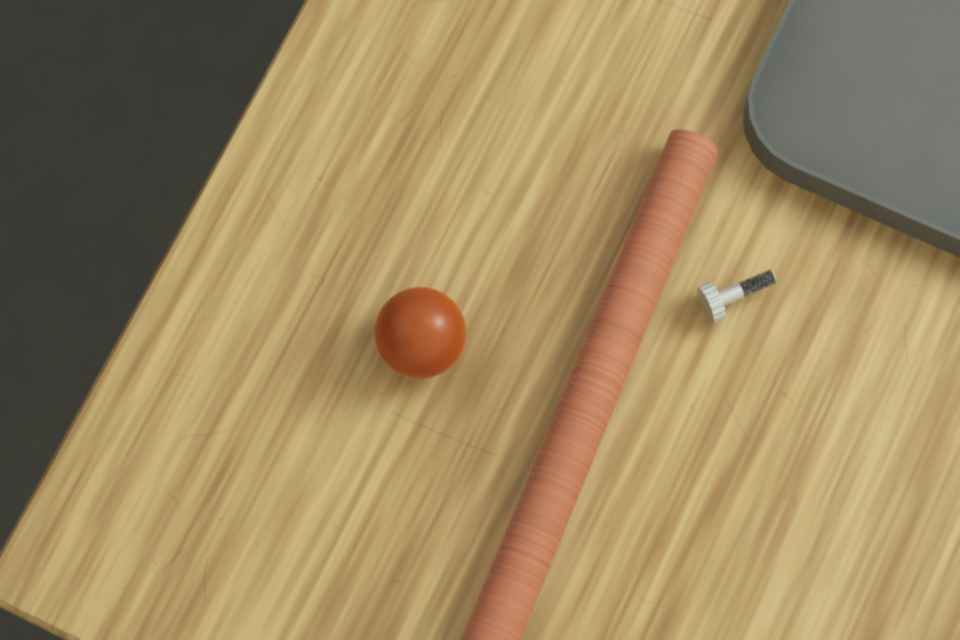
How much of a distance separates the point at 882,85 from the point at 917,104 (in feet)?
0.063

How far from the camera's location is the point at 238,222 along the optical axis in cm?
104.5

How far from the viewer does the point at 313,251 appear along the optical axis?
1.041 m

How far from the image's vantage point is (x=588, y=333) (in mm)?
1013

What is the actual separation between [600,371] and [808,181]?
0.142 metres

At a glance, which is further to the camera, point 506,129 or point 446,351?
point 506,129

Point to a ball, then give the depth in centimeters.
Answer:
(420, 332), 98.6 centimeters

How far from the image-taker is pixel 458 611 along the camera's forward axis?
0.993 metres

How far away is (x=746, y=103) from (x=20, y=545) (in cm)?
40.2

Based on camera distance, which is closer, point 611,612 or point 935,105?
point 611,612

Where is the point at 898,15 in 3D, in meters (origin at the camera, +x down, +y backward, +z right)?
(-0.151, -1.074, 0.207)

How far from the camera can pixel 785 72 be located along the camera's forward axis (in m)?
1.065

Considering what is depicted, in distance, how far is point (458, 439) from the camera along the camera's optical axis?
1.016 metres

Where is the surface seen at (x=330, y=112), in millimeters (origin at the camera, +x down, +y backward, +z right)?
(-101, -1061, -73)

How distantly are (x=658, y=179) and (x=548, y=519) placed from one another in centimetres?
17.2

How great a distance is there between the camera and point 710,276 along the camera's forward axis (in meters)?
1.039

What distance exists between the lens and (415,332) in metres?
0.986
